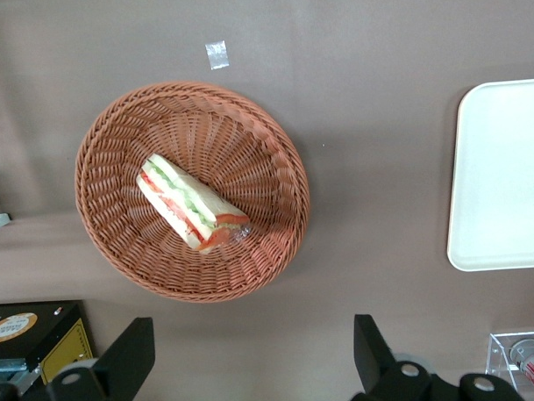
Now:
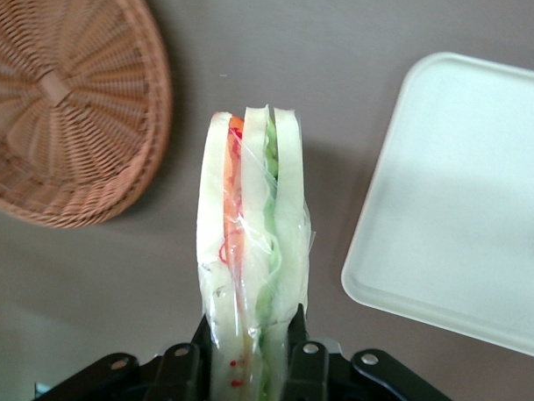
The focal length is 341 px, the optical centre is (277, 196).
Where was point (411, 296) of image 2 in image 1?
[501, 252]
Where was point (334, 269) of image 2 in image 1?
[439, 254]
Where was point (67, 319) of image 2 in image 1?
[232, 370]
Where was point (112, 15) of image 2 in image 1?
[232, 130]
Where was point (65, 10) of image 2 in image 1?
[193, 138]
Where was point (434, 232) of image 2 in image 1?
[504, 203]
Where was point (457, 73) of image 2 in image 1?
[490, 92]
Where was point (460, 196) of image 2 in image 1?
[516, 172]
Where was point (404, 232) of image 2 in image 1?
[483, 210]
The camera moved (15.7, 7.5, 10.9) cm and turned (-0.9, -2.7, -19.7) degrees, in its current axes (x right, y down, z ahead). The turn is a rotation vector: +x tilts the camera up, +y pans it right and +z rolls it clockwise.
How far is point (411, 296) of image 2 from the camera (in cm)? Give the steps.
In image 1: (501, 252)
Lens distortion: small
With the camera's turn undone = (501, 252) rotated by (0.9, 2.7, 19.7) degrees = (491, 325)
Shift in x = 491 - 411 = 80 px
Pixels from centre = 491 - 277 = 214 px
Depth = (focal length × move right - pixels from centre × move ahead) / shift = (341 × 15.7 - 214 × 10.9) / 80 = (5353.7 - 2332.6) / 80 = 3021.1 / 80 = 37.8 cm
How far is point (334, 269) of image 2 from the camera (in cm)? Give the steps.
In image 1: (439, 254)
Lens distortion: small
With the camera's turn undone = (439, 254) rotated by (0.9, 2.7, 19.7) degrees = (429, 305)
Shift in x = 429 - 334 = 95 px
Pixels from centre = 429 - 277 = 152 px
Depth = (focal length × move right - pixels from centre × move ahead) / shift = (341 × 15.7 - 152 × 10.9) / 95 = (5353.7 - 1656.8) / 95 = 3696.9 / 95 = 38.9 cm
